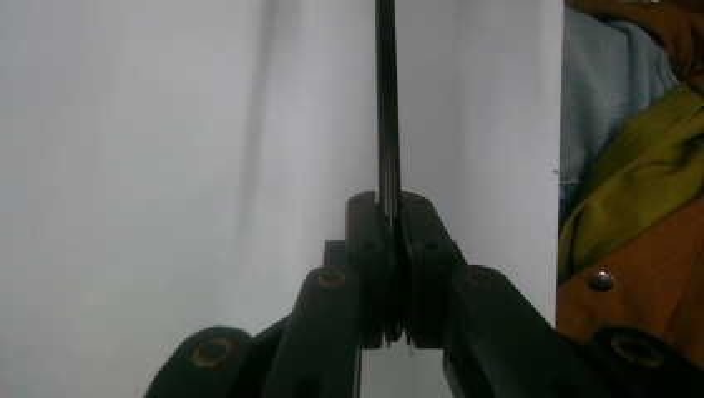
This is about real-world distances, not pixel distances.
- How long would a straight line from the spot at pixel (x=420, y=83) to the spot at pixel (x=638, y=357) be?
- around 14.5 centimetres
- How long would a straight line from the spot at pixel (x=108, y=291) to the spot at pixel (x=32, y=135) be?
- around 6.9 centimetres
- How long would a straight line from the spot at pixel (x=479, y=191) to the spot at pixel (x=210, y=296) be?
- around 12.9 centimetres
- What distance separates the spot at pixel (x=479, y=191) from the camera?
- around 17.2 centimetres
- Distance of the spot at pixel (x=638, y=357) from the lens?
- around 5.4 centimetres
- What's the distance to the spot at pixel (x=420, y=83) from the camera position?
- around 17.5 centimetres
